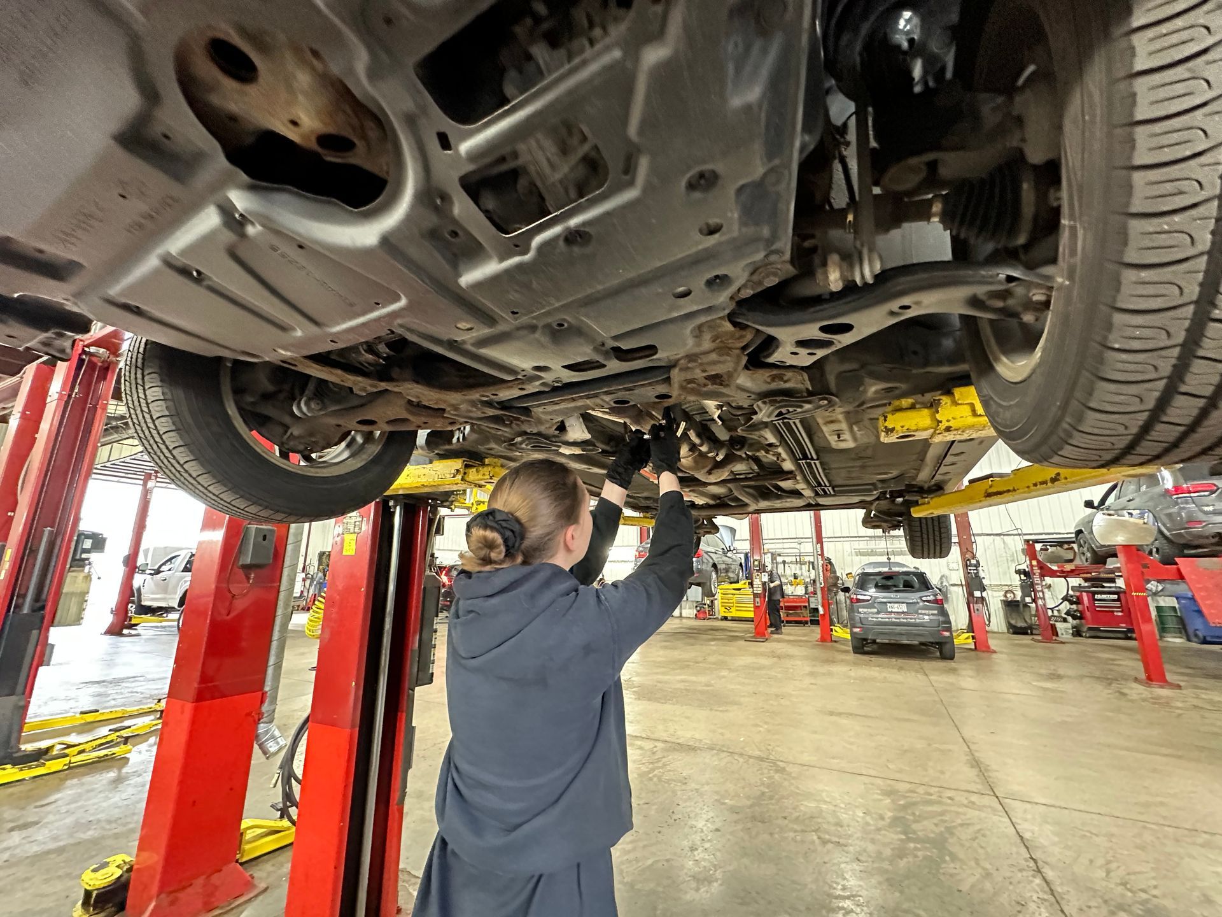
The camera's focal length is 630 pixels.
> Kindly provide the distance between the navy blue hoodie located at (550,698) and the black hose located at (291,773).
Roughly 187 cm.
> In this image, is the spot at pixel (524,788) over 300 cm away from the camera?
No.
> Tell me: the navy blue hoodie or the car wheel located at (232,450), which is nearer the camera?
The navy blue hoodie.
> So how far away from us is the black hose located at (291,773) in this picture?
Roughly 251 cm.
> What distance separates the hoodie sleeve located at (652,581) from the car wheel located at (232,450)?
Roughly 114 cm.
